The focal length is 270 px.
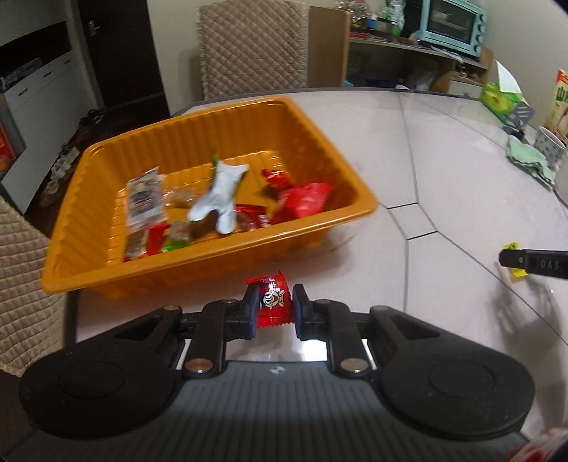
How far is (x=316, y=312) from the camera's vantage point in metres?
0.104

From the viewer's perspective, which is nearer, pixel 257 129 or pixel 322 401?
pixel 322 401

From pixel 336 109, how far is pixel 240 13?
2.420ft

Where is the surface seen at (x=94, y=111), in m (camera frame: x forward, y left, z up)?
(2.177, 1.984, 1.229)

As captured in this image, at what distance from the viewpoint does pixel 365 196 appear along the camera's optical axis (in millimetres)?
195

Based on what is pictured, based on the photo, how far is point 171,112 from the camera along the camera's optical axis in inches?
49.08

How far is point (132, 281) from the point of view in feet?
0.618

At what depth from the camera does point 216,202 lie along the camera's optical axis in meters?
0.246

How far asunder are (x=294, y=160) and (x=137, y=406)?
11.11 inches

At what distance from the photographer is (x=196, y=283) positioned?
0.225 meters

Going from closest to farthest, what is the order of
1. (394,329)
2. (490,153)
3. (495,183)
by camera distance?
(394,329) → (495,183) → (490,153)

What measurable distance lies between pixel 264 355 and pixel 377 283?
11.6 centimetres

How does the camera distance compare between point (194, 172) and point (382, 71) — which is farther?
point (382, 71)

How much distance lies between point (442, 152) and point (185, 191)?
0.387 meters

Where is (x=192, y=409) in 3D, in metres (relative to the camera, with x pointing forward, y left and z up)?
(0.044, 0.018, -0.039)

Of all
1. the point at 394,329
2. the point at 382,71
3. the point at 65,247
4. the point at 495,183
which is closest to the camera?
the point at 394,329

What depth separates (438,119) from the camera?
441mm

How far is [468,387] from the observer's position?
41 millimetres

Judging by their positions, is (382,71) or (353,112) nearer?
(353,112)

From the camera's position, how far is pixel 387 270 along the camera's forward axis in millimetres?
228

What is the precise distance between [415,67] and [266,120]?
1286 mm

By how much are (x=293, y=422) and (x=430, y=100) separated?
0.688m

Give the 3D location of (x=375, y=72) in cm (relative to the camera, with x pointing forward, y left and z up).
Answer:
(120.6, -54.1, 83.1)
